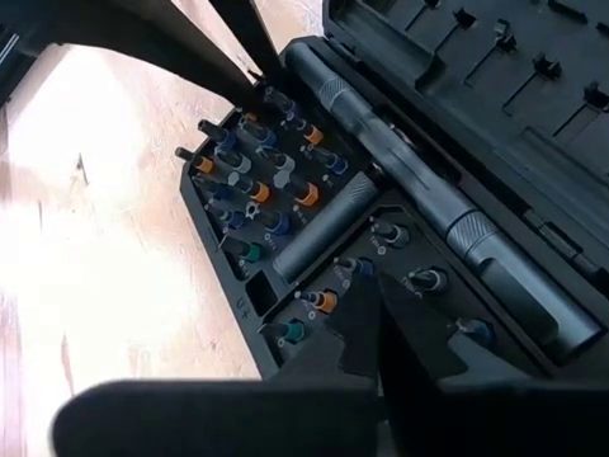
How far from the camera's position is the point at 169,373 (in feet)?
0.59

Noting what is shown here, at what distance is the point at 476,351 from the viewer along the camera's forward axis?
6.4 cm

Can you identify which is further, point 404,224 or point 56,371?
point 56,371

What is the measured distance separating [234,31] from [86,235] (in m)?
0.17

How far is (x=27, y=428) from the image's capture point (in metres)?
0.24

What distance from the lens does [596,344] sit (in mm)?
89

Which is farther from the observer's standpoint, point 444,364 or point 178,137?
point 178,137

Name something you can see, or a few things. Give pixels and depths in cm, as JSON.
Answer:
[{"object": "bit block", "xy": [306, 241], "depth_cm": 14.5}]

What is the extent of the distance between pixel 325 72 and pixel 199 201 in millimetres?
77

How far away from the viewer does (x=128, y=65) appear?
292 mm

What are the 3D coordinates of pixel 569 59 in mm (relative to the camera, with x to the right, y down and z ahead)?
(78, -50, 114)

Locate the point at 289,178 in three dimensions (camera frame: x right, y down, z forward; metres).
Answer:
(-0.005, -0.019, 0.158)

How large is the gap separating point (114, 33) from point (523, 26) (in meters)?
0.13

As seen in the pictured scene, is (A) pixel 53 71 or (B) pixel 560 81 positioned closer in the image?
(B) pixel 560 81

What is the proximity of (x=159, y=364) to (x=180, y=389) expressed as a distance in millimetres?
165

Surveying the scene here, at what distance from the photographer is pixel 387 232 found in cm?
13.1

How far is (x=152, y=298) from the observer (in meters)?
0.20

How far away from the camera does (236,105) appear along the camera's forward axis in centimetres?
18.2
